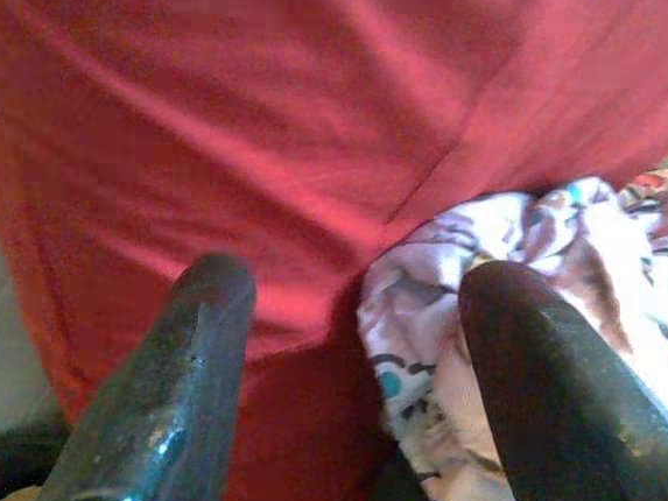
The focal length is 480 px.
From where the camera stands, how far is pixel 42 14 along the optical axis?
0.520ft

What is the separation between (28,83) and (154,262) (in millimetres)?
115

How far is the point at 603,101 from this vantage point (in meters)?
0.422

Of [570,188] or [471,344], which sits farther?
[570,188]

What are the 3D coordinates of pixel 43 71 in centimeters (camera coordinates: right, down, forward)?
(-10.9, -6.7, 17.2)

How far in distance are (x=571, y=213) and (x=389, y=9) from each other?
17.18 inches

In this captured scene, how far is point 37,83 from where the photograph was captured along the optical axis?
0.576 ft

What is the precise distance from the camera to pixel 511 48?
0.264 m

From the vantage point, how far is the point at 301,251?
337mm

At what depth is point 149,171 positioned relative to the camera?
0.711 ft

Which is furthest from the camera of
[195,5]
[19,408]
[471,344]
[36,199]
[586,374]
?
[19,408]

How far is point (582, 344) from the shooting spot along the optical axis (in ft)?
0.219

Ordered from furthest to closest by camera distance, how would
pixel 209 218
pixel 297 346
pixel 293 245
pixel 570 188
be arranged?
pixel 570 188, pixel 297 346, pixel 293 245, pixel 209 218

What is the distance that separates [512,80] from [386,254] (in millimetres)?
226

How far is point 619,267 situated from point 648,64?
6.79 inches

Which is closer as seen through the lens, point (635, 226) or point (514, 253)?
point (514, 253)

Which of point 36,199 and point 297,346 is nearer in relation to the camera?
point 36,199

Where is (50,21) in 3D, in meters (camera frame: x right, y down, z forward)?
(-0.099, -0.080, 0.161)

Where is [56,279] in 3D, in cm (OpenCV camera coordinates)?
(-16.2, 1.7, 26.8)

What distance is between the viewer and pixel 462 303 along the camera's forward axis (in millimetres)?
107

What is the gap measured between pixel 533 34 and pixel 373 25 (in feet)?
0.365

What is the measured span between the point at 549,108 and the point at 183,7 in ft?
1.003

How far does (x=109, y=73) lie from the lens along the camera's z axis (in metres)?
0.178
